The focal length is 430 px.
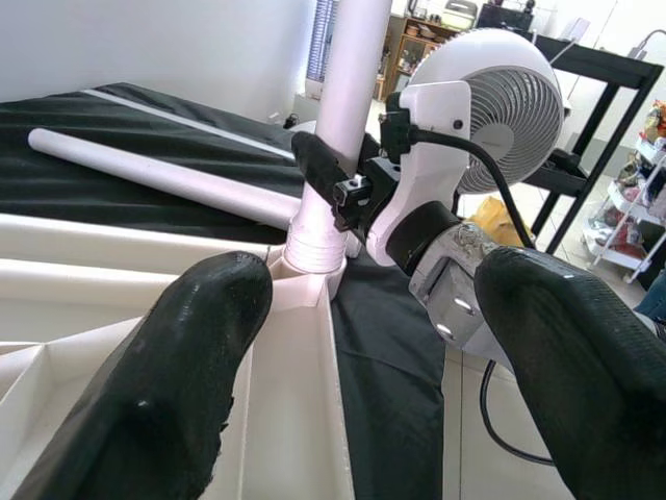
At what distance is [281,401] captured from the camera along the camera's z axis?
29.2cm

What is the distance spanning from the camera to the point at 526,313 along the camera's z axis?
0.08 m

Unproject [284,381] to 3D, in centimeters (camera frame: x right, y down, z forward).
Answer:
(-3.8, 9.3, 30.6)

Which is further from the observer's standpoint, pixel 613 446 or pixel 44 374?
pixel 44 374

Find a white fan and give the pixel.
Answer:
(501, 93)

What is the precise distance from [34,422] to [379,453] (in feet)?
0.69

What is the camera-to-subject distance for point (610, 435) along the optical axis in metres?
0.06

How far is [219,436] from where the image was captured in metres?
0.08

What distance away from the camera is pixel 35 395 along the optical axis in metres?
0.24

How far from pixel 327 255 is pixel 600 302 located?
30.1 cm

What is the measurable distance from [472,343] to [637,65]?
0.98 meters

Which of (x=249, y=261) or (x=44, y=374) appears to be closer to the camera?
(x=249, y=261)

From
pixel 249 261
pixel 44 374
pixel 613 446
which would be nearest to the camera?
pixel 613 446

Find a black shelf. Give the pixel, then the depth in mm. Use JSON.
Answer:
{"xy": [614, 93], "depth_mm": 978}

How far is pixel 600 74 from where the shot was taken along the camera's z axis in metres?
0.93

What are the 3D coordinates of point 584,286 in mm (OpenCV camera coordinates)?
(42, 6, 72)

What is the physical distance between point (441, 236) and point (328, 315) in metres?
0.13

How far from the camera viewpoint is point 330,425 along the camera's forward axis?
0.904 ft

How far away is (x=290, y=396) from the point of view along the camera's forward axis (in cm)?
29.7
